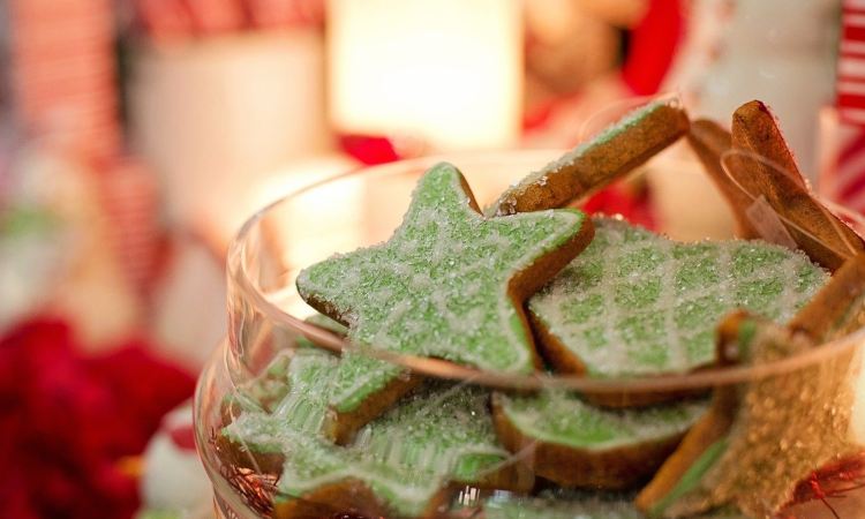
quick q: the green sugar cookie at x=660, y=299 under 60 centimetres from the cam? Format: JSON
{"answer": true}
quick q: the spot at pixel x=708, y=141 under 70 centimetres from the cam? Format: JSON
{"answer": true}
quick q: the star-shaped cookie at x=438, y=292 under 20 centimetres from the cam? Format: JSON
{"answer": false}
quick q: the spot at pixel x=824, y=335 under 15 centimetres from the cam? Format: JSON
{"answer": false}
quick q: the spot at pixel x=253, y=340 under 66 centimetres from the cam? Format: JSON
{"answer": true}
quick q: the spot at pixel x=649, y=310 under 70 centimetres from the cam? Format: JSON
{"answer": true}
